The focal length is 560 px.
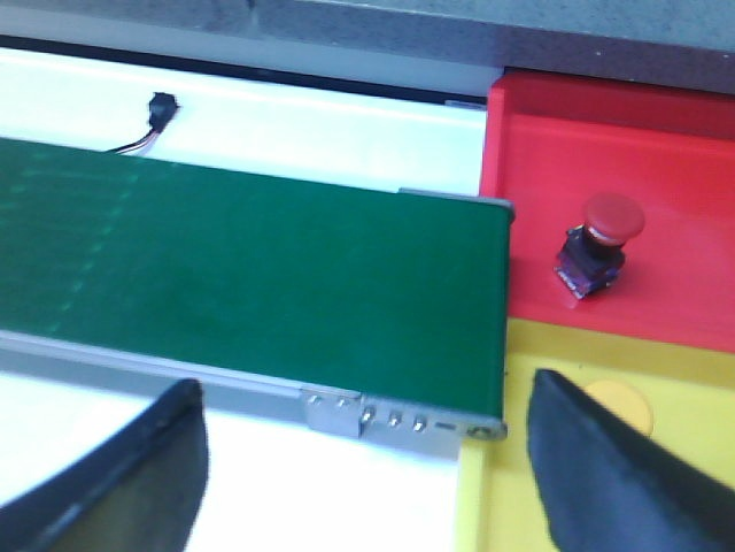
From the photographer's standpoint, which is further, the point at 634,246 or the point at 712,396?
the point at 634,246

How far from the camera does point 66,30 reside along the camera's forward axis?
55.1cm

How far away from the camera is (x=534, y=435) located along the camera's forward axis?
4.18 inches

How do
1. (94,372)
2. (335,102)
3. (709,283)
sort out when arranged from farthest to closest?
1. (335,102)
2. (709,283)
3. (94,372)

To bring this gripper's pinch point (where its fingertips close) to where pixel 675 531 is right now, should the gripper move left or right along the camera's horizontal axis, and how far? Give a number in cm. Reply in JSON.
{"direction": "right", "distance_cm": 3.2}

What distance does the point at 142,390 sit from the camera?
0.38m

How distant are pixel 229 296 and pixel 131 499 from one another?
0.884 feet

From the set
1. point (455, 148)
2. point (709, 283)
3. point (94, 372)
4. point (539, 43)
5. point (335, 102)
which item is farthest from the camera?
point (335, 102)

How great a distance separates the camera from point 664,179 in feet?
1.59

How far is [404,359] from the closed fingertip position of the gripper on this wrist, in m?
0.20

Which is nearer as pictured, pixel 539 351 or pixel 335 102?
pixel 539 351

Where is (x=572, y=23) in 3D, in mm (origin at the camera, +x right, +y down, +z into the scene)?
(164, -188, 449)

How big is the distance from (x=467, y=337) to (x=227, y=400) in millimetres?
166

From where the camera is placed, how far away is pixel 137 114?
0.53 meters

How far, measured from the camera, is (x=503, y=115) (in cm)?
48.4

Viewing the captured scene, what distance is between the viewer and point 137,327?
12.98 inches

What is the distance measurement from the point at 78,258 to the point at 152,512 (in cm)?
31.2

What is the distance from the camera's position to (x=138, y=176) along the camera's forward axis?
1.285 feet

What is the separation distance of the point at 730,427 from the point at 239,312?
31.9 cm

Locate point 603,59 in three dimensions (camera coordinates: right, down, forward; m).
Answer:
(0.192, -0.163, 0.457)

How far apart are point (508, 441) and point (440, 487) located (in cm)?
5.3

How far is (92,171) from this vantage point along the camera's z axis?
394 mm

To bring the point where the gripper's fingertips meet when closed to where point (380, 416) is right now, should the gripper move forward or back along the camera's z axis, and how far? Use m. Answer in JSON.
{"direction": "forward", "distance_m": 0.196}

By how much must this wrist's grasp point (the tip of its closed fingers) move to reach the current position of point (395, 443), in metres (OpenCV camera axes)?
(0.017, 0.083, 0.245)

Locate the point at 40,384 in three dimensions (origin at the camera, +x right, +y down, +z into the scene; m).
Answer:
(-0.217, 0.082, 0.384)

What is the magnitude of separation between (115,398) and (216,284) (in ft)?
0.37

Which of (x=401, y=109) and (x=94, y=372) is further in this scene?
(x=401, y=109)
